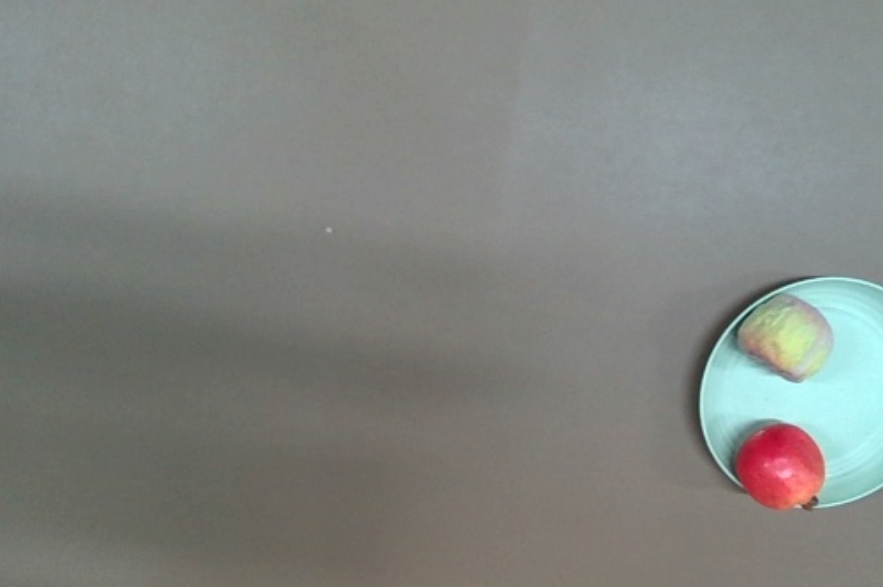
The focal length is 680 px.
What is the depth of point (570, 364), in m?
0.66
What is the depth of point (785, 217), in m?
0.61
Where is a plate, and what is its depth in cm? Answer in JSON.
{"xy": [868, 408], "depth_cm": 65.0}
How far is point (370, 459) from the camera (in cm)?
69.5
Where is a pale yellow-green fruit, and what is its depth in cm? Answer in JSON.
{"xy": [787, 334], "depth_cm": 56.1}
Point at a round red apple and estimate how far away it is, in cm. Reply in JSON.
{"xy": [778, 463], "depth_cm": 60.8}
